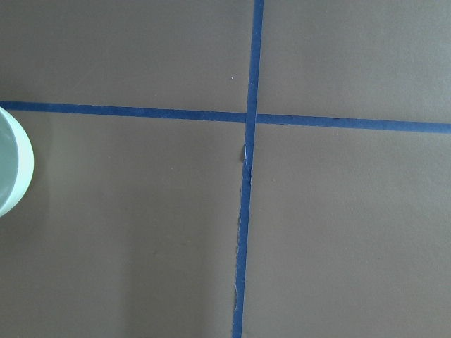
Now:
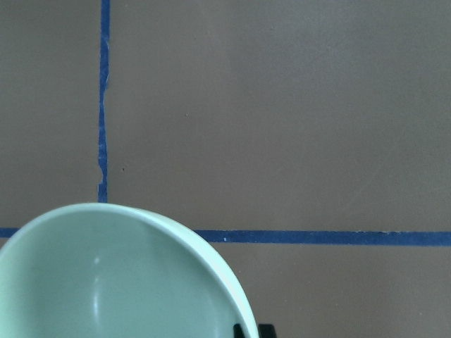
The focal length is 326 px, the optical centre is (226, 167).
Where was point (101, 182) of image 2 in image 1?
out of view
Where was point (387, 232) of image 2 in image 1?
[96, 106]
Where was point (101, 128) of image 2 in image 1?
out of view
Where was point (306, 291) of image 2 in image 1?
[42, 142]
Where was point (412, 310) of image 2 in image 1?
[104, 155]
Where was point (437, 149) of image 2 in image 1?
[131, 55]
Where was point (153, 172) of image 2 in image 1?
out of view
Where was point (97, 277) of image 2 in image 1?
out of view
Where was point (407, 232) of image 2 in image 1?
[107, 106]
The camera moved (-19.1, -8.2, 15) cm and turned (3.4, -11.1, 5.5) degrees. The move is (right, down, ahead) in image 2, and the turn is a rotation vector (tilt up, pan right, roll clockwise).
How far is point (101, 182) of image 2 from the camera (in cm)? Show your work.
Same point in image 1: out of view, so can't triangulate
Depth by eye ≈ 29.6 cm
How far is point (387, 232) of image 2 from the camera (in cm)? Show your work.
Same point in image 1: (96, 106)
Lens distortion: small
With the camera's turn undone = (96, 106) rotated by (-3.4, 11.1, -5.5) degrees = (161, 138)
Disparity in x = 161 - 387 = -226 px
Pixels from centre = 161 - 226 = -65 px
Depth = (focal length * move right - pixels from centre * move ahead) / disparity = (326 * (-19.1) - (-65) * 15) / (-226) = (-6226.6 - (-975)) / (-226) = -5251.6 / (-226) = 23.2 cm
